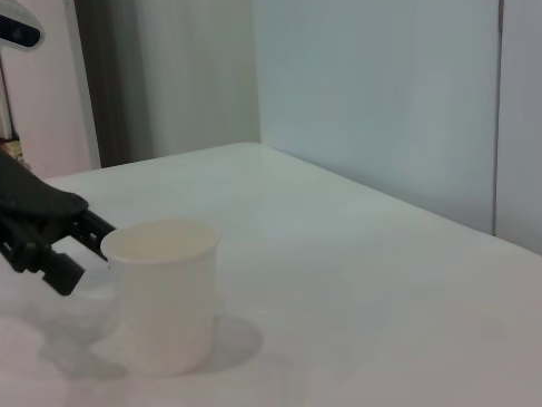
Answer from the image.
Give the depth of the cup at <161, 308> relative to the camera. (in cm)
41.2 centimetres.
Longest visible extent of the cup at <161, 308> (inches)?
3.9 inches.
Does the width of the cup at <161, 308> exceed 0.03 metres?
Yep.
